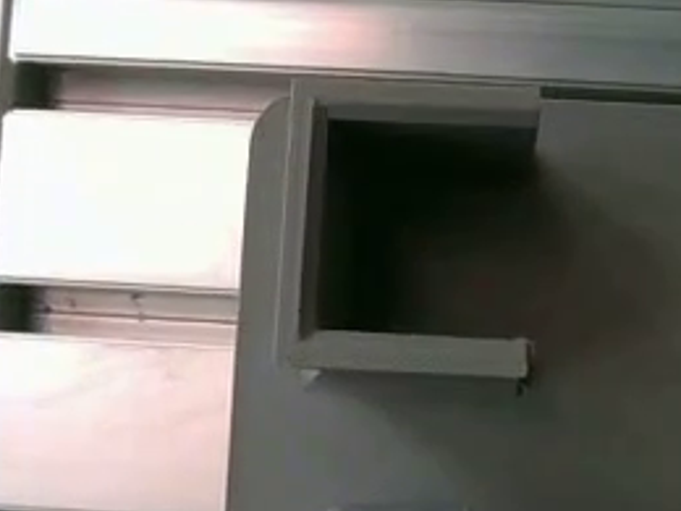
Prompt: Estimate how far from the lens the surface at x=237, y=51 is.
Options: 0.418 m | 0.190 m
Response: 0.190 m

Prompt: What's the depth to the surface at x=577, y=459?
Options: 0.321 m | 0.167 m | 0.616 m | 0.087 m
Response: 0.167 m

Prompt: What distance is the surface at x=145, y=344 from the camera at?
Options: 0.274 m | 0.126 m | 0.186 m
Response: 0.186 m

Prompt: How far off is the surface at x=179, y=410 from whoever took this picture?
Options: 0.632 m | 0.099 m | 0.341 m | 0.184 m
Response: 0.184 m

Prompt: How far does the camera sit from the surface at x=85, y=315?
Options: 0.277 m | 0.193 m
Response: 0.193 m

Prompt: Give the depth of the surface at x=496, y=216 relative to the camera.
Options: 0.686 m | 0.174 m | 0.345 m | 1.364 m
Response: 0.174 m

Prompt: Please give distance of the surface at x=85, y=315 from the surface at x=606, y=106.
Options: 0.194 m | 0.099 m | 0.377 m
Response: 0.099 m

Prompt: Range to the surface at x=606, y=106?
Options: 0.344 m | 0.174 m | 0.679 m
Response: 0.174 m

